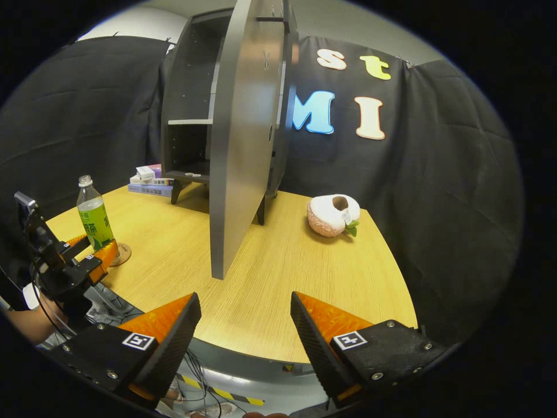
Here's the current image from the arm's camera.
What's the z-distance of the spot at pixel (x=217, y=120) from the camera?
12 cm

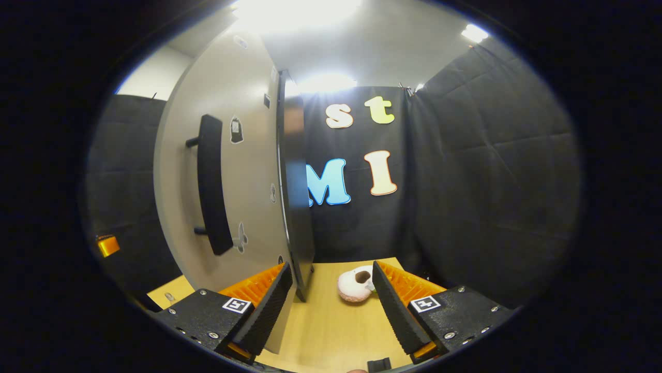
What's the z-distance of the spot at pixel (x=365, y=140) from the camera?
89 cm

